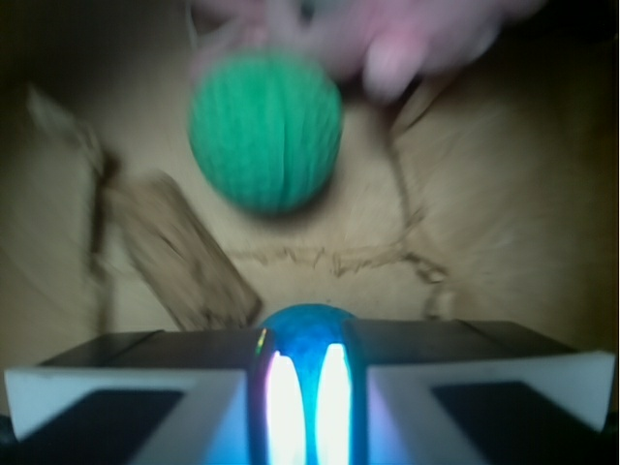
At what distance from the camera does the point at [61, 166] appear?
A) 4.9 centimeters
B) 10.0 centimeters

B

Distance of the point at [258, 194] from the lens?
A) 14.3 centimeters
B) 7.7 centimeters

B

Is the point at [276, 94] more remote from the camera than the point at [506, 53]?
A) No
B) Yes

A

